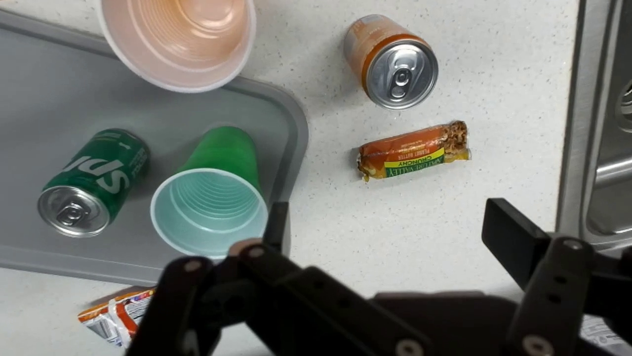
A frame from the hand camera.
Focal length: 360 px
more distant: the spot at pixel (62, 290) or the spot at pixel (29, 17) - the spot at pixel (62, 290)
distance the spot at pixel (297, 21) to the spot at pixel (516, 172) - 32.3 cm
the spot at pixel (19, 193) distance to camera - 39.9 cm
farther object (the spot at pixel (364, 244) | the spot at pixel (297, 21)) - the spot at pixel (364, 244)
camera depth of the spot at pixel (134, 241) - 44.8 cm
dist the spot at pixel (19, 193) to the spot at pixel (62, 290) - 16.1 cm
depth of the spot at pixel (516, 172) - 45.1 cm
